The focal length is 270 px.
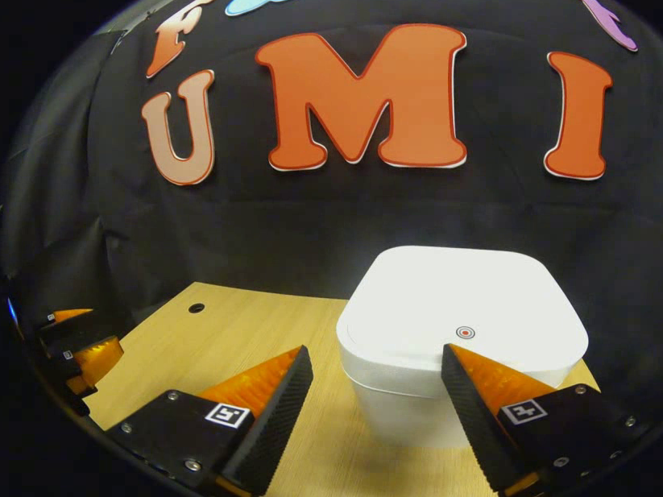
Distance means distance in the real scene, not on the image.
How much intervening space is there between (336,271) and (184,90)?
0.59 m

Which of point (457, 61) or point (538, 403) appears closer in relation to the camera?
point (538, 403)

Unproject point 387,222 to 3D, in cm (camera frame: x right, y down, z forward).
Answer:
(10.4, -5.4, 46.9)

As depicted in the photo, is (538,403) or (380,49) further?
(380,49)

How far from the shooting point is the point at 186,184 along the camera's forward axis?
541 mm

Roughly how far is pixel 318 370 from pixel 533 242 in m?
0.51

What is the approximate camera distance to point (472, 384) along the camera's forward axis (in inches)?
3.42

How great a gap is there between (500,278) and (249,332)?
52.8cm

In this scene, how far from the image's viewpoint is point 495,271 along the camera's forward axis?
8.88 inches

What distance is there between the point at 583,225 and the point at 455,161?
336 mm

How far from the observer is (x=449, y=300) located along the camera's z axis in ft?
0.63

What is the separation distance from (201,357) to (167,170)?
50.4 centimetres

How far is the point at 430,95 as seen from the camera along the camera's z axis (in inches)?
11.77

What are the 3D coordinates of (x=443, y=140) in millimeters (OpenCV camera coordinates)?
(167, -190, 338)

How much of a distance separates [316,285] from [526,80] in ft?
2.17

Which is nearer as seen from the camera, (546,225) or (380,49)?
(380,49)

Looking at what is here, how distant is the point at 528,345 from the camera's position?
0.414 ft

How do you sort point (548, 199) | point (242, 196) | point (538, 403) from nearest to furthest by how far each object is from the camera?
point (538, 403)
point (548, 199)
point (242, 196)

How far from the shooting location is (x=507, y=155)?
322 millimetres

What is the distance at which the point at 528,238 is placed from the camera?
401 mm

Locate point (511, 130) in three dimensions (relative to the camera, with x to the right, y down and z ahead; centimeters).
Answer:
(27.7, -21.4, 29.4)

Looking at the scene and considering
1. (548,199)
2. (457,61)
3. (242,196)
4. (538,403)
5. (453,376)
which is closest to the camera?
(538,403)

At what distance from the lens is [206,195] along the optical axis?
0.55 meters
